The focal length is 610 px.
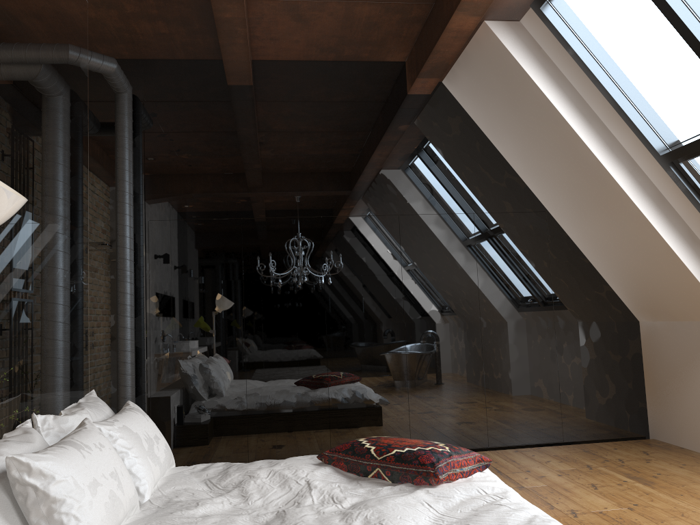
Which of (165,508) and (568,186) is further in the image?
(568,186)

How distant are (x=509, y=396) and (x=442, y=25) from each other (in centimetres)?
301

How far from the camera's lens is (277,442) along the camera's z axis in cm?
487

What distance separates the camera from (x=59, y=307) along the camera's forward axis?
134 inches

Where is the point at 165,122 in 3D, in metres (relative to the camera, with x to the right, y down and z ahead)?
(-1.52, -1.16, 5.01)

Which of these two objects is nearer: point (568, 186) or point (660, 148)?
point (660, 148)

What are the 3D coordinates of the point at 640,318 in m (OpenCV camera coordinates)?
(2.53, 0.49, 5.29)

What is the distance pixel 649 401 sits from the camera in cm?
523

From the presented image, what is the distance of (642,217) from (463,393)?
1.98 meters

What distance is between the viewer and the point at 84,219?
3.91m

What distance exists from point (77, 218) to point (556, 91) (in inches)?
131

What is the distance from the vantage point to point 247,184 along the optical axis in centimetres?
504

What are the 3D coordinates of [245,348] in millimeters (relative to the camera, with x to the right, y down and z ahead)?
(-844, 695, 4911)

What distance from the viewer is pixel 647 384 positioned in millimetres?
5264

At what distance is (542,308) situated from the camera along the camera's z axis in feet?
17.2

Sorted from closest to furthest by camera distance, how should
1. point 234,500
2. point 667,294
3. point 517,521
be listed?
point 517,521, point 234,500, point 667,294

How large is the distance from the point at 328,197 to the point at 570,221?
2.06m

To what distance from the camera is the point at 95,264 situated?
4833 millimetres

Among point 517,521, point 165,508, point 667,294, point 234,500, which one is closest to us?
point 517,521

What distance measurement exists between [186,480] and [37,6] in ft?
8.42

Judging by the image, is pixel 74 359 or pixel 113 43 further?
pixel 113 43

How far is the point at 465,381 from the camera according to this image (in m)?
5.10

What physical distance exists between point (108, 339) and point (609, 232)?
4.04 m
